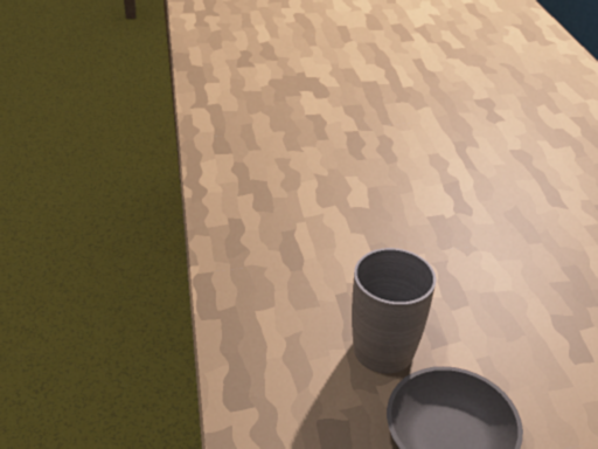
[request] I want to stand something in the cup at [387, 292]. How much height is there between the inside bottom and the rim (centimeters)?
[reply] approximately 6.5 cm
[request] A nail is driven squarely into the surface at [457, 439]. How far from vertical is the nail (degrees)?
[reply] approximately 0°
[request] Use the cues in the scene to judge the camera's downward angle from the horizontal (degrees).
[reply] approximately 39°
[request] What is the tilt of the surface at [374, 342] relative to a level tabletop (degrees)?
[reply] approximately 86°
